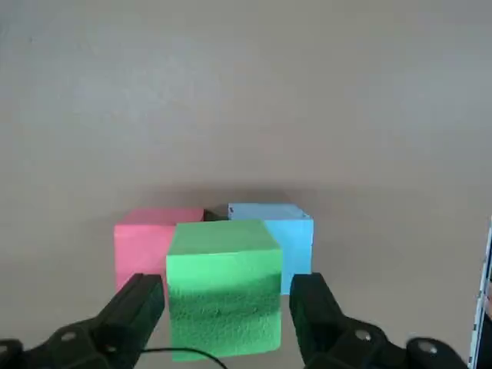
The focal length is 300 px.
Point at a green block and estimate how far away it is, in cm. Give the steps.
Pixel: (224, 264)
Endpoints: (168, 288), (280, 288)
Span in the image = 280 - 168 = 112 px
True span ≈ 5.8 cm
Distance = focal length × true span / span in the image = 300 × 5.8 / 112 = 15.5 cm
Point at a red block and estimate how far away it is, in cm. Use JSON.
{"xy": [144, 234], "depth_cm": 20.9}
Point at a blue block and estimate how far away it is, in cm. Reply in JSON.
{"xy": [289, 224], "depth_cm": 22.0}
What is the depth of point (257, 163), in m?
0.268
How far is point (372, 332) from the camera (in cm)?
9.2
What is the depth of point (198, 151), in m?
0.260
